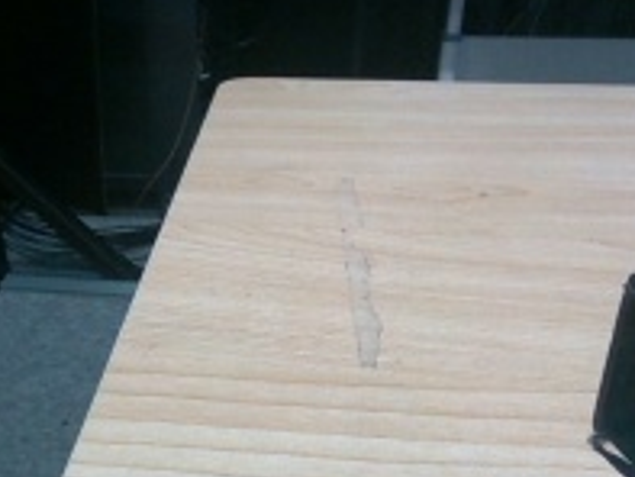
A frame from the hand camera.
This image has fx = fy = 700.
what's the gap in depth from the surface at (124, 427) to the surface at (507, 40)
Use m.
1.12 meters.

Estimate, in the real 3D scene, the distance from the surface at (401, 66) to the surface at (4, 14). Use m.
0.73 meters.

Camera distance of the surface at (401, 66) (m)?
1.34 meters.

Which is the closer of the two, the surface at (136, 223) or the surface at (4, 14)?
The surface at (4, 14).

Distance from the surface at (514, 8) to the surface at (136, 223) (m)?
0.82 meters.

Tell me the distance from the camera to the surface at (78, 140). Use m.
1.35 meters.

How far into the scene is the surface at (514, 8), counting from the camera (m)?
1.31 meters.

